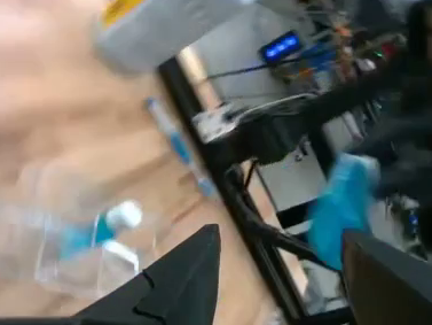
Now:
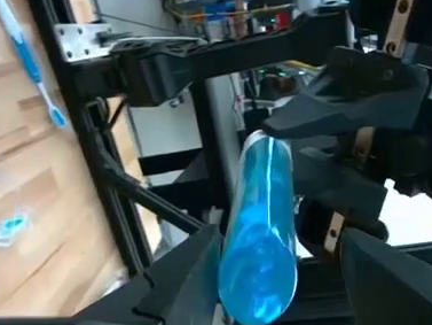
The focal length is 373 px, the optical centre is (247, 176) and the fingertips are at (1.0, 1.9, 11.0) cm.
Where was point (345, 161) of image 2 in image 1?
out of view
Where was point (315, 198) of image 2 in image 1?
[425, 203]
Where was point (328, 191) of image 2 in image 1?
[427, 193]
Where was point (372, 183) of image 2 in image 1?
out of view
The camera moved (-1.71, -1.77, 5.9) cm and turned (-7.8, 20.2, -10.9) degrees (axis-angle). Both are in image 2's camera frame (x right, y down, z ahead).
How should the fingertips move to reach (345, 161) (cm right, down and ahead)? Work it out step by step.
In image 1: out of view, so can't triangulate
Depth by eye: about 22.1 cm
Right of the camera = (x - centre x) * depth / focal length = (345 - 247) * 22.1 / 373 = 5.8 cm
Down from the camera = (y - centre y) * depth / focal length = (161 - 176) * 22.1 / 373 = -0.9 cm
From the fingertips = (right, down, depth) - fingertips = (5.8, -0.9, 22.1) - (1.0, 1.9, 11.0) = (4.8, -2.8, 11.1) cm
Is that point where the fingertips would close? no
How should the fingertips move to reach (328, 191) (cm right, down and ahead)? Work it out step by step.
In image 1: (427, 193)
Lens distortion: small
Corrected for the turn = (427, 193) rotated by (7.8, -20.2, 10.9) degrees = (283, 161)
Disparity in x = 283 - 328 = -45 px
Pixels from centre = 283 - 247 = 36 px
Depth = (focal length * move right - pixels from centre * move ahead) / disparity = (373 * (-1.71) - 36 * 5.9) / (-45) = (-637.83 - 212.4) / (-45) = -850.23 / (-45) = 18.9 cm
Right of the camera = (x - centre x) * depth / focal length = (328 - 247) * 18.9 / 373 = 4.1 cm
Down from the camera = (y - centre y) * depth / focal length = (191 - 176) * 18.9 / 373 = 0.8 cm
From the fingertips = (right, down, depth) - fingertips = (4.1, 0.8, 18.9) - (1.0, 1.9, 11.0) = (3.1, -1.1, 7.9) cm
Is that point where the fingertips would close? no
